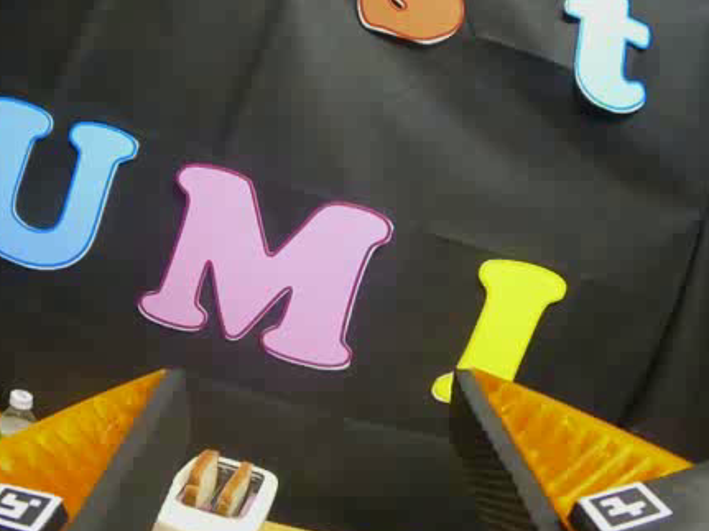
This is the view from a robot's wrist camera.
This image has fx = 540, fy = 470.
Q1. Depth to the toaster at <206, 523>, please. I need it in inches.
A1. 20.3 in

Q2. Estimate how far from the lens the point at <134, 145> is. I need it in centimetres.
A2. 79.6 cm

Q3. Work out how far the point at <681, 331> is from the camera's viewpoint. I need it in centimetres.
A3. 86.1 cm

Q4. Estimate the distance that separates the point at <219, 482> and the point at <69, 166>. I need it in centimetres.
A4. 60.7 cm

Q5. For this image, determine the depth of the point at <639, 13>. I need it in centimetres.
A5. 82.4 cm

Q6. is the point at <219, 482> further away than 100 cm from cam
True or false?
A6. false

